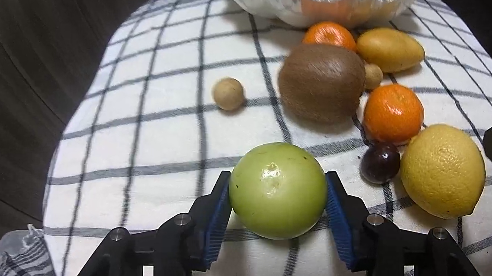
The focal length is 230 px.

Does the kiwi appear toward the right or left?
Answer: right
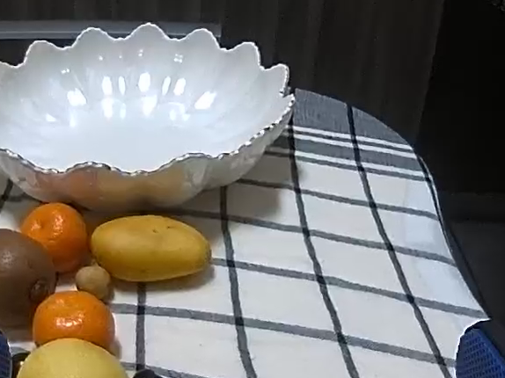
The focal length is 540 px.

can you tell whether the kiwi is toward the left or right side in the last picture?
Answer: left
